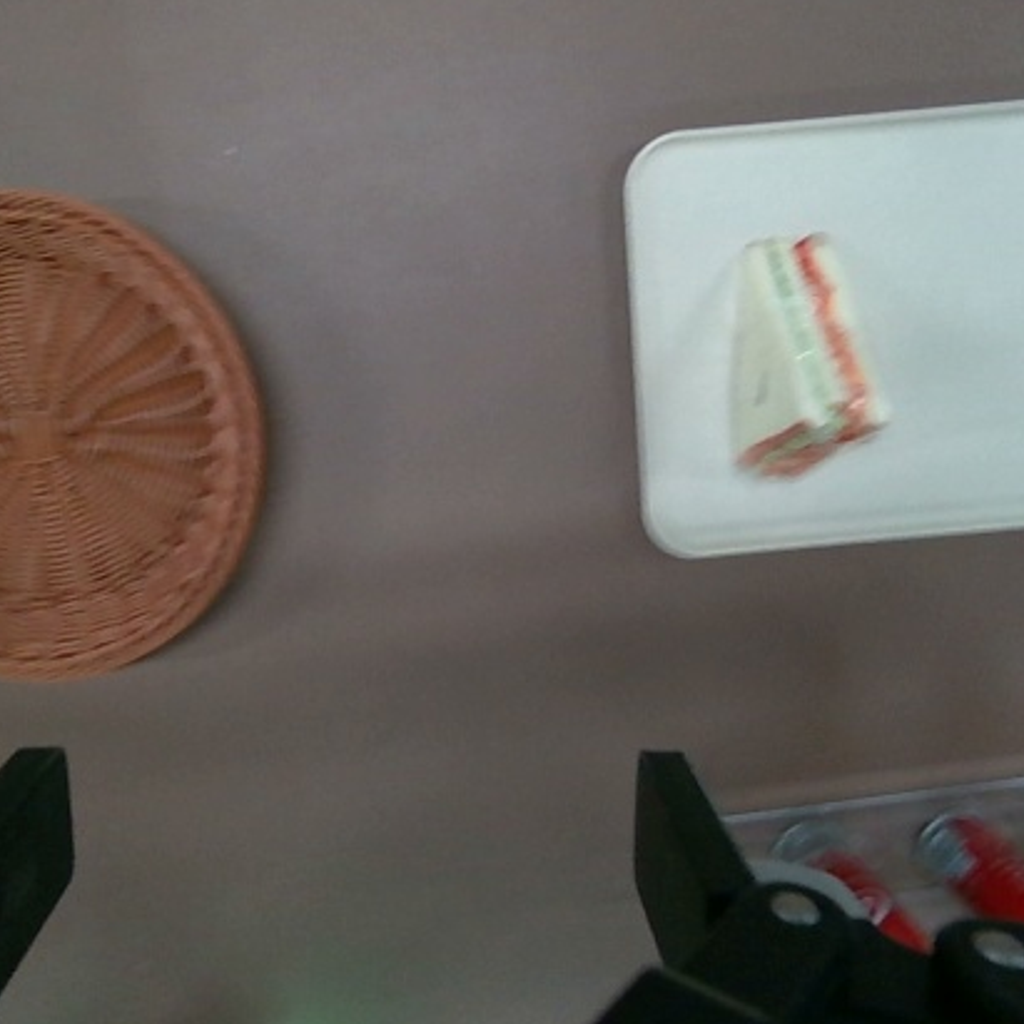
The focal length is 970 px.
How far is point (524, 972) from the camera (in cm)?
68.0
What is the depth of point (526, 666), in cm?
64.5
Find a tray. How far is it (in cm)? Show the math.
Pixel: (1022, 222)
Endpoints: (914, 111), (953, 535)
Apparent size = √((953 - 914)² + (535 - 111)²) = 426 px
True size ≈ 27.0 cm
Distance from the camera = focal length × true size / apparent size = 970 × 27.0 / 426 = 61.5 cm
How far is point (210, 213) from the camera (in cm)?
60.0
